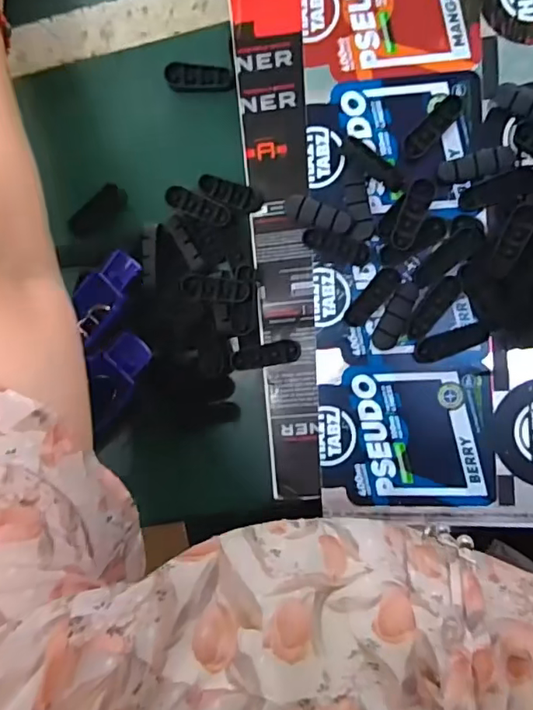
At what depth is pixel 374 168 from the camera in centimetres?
36.3

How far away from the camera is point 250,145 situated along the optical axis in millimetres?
382

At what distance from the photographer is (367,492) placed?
1.226 feet

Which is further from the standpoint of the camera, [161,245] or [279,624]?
[161,245]

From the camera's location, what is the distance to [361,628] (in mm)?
261

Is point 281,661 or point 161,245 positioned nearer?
point 281,661

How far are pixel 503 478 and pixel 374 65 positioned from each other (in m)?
0.289

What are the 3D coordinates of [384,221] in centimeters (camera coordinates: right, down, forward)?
(7.9, -8.9, 36.3)

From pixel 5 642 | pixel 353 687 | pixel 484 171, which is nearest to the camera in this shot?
pixel 5 642

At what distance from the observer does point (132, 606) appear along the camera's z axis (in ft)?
0.710

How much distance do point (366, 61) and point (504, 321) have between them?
19.7 cm

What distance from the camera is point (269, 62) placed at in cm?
37.4

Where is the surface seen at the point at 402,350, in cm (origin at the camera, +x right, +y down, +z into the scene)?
(9.2, -0.3, 36.8)

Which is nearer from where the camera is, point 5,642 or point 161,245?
point 5,642

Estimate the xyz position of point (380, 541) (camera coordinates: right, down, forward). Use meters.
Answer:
(0.065, 0.106, 0.308)

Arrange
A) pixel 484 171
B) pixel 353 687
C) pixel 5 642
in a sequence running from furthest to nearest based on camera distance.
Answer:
1. pixel 484 171
2. pixel 353 687
3. pixel 5 642

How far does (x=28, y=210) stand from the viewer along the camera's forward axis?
0.313 meters

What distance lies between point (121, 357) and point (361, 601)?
0.218 m

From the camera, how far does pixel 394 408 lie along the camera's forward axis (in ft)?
1.220

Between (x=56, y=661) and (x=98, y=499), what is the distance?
87mm

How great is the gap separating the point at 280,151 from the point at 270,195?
3.1cm

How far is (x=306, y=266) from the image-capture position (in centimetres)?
38.1

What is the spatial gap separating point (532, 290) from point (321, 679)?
259 mm
